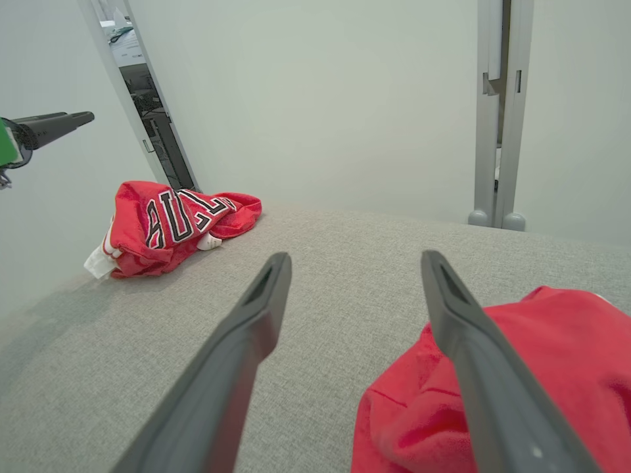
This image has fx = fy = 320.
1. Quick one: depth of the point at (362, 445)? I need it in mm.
158
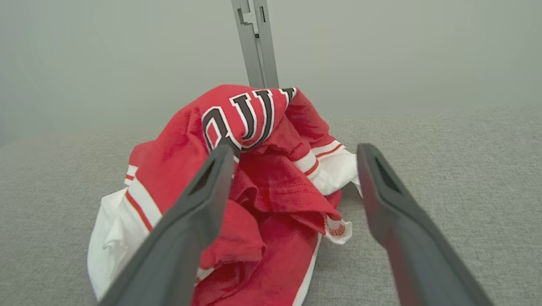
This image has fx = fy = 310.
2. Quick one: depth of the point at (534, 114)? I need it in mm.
375
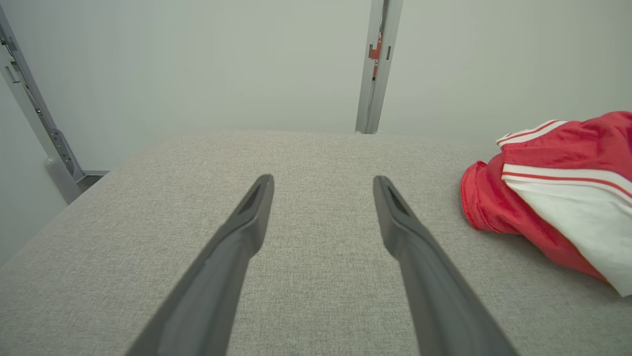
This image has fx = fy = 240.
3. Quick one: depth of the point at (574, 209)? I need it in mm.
196
